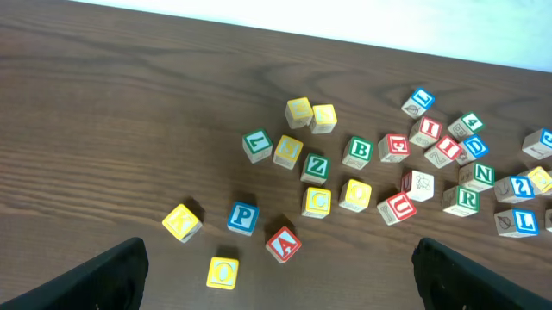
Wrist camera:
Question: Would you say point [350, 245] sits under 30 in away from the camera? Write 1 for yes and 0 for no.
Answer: 1

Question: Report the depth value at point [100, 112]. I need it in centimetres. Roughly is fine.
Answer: 39 cm

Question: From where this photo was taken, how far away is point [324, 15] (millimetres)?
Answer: 458 mm

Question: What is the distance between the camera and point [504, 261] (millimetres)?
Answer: 367 mm

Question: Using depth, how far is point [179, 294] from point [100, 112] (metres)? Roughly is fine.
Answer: 0.27 m

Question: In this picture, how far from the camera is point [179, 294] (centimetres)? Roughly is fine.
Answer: 31 cm

